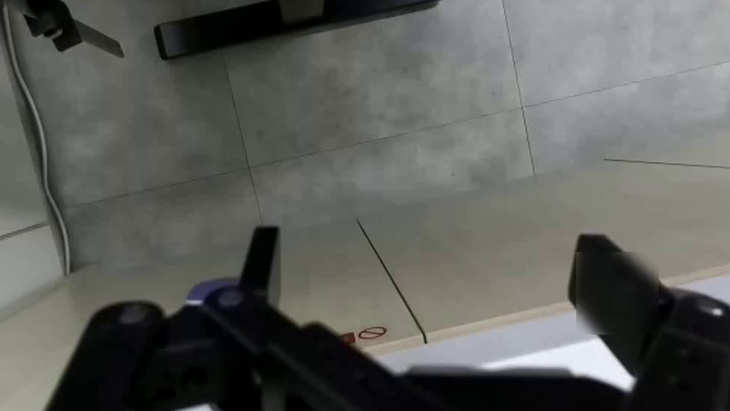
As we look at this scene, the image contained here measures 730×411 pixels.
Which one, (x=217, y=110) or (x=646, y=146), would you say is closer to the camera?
(x=217, y=110)

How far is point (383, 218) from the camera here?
99.0 cm

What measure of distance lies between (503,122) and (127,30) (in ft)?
2.69

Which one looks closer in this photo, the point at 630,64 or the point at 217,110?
the point at 217,110

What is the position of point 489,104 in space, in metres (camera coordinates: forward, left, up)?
(1.193, -0.268, 0.219)

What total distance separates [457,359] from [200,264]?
2.259 ft

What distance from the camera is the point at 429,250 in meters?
0.68

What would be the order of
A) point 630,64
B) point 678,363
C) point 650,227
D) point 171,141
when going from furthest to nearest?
point 630,64, point 171,141, point 650,227, point 678,363

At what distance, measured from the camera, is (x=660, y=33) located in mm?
1211

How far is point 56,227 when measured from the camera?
3.581 feet

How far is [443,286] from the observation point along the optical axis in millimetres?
512

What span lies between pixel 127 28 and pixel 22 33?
0.22 m

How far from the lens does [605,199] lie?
2.423ft

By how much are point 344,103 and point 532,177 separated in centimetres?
42.4

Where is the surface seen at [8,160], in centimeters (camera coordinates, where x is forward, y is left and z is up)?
(97.9, 67.0, 8.4)

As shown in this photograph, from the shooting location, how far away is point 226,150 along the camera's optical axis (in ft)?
3.76

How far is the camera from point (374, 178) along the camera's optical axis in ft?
3.89

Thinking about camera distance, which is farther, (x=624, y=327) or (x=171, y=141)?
(x=171, y=141)

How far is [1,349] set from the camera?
2.084 ft

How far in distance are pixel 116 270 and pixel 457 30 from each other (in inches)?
33.92

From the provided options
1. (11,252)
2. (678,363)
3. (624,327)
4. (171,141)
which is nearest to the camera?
(678,363)

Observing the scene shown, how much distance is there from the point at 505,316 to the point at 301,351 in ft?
1.11

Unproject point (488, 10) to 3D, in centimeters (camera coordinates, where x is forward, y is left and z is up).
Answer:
(116.8, -26.0, 41.6)
